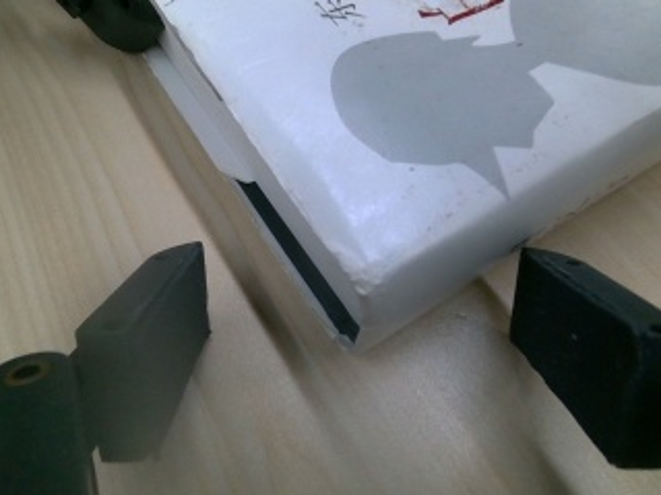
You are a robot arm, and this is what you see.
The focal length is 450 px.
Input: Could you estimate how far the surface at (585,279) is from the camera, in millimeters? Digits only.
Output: 75
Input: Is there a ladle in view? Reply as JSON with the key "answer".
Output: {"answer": "no"}
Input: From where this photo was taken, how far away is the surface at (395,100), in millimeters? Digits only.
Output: 74
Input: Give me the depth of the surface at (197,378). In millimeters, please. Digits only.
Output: 99
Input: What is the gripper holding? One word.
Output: Nothing
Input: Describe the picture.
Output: A white, book-like object with grey silhouettes on its top lies on a light wooden surface, with black gripper fingers at the sides of the view.
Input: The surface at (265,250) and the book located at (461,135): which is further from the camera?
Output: surface at (265,250)
